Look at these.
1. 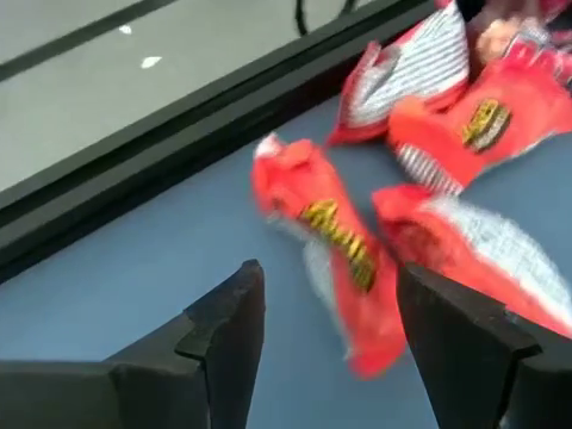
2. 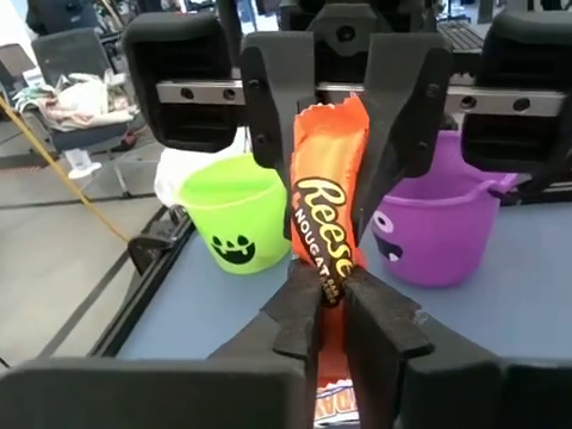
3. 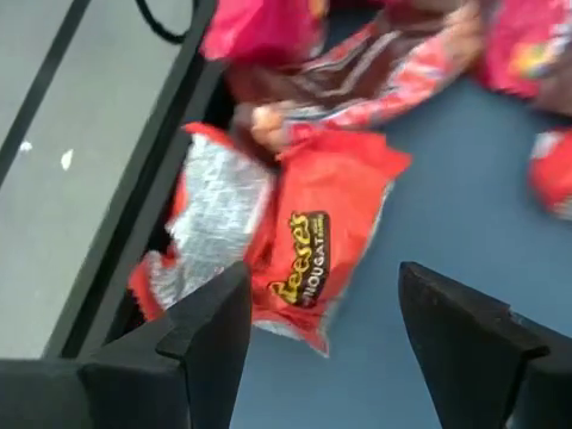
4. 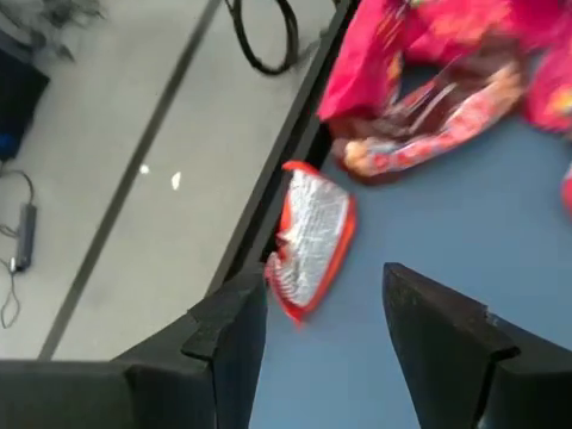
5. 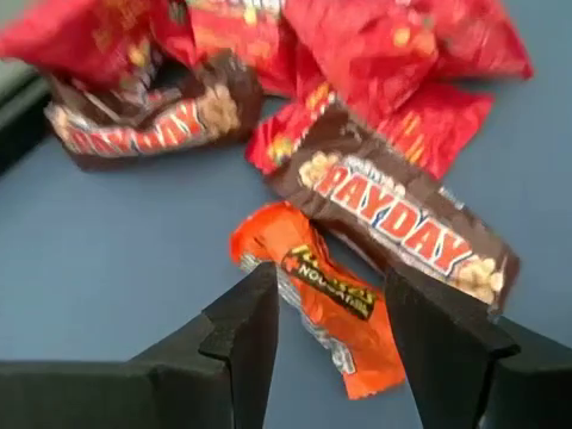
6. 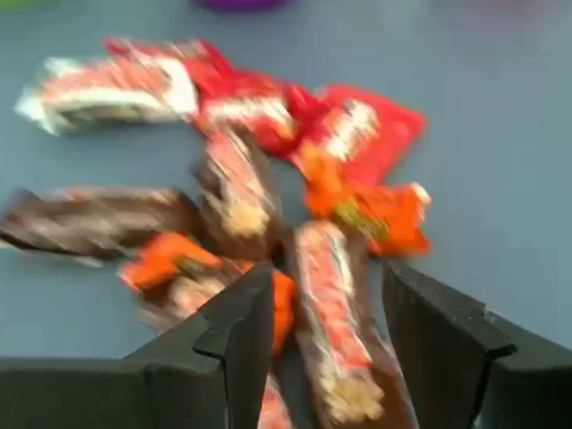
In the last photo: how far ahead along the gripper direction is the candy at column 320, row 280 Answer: I'd say 3.4 centimetres.
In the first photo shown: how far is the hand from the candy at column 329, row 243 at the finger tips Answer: Roughly 1.5 centimetres.
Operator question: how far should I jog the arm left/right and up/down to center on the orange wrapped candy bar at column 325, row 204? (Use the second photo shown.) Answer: Approximately 0.1 centimetres left and 2.4 centimetres up.
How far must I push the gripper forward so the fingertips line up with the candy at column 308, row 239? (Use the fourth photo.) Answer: Approximately 5.4 centimetres.
